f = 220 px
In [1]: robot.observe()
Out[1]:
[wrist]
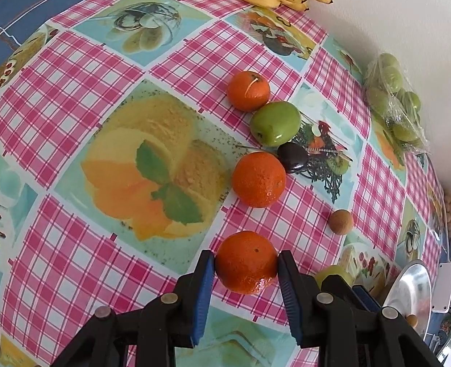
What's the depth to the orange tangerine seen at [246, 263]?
Maybe 4.4in.

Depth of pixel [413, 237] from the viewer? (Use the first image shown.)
Somewhere near 10.6in.

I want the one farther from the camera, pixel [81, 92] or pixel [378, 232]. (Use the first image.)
It's pixel [378, 232].

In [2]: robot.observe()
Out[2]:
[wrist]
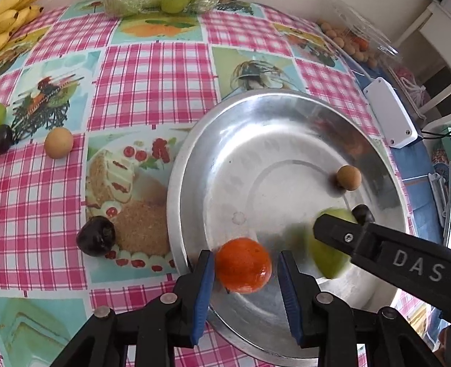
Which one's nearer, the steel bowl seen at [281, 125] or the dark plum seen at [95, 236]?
It's the dark plum.

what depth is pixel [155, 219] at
It's roughly 6.1in from the lens.

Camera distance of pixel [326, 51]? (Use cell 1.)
Approximately 11.5in.

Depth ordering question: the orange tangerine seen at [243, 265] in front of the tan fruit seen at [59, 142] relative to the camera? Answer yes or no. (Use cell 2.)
yes

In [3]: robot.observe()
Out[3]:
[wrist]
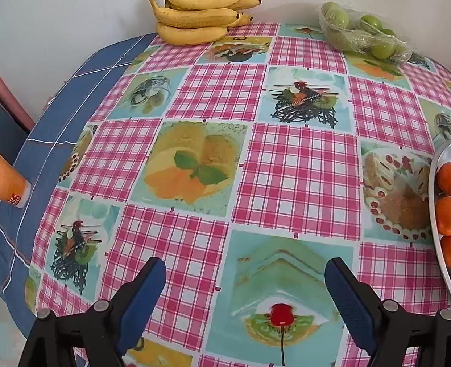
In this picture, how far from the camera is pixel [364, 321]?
The camera is 2.3in from pixel [364, 321].

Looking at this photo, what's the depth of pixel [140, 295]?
It's roughly 3.1in from the lens.

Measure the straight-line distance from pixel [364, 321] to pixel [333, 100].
The distance is about 10.8in.

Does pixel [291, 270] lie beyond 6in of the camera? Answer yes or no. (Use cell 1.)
no

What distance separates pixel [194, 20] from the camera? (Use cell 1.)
It's 8.1in away.

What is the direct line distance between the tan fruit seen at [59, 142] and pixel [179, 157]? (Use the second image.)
roughly 4.0in

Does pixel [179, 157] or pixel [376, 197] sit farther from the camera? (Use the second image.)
pixel [376, 197]

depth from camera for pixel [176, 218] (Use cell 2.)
Estimated at 4.9in.

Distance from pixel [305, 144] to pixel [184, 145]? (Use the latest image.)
Close to 5.5in.

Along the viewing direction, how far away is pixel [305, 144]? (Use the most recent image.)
9.1in or so.

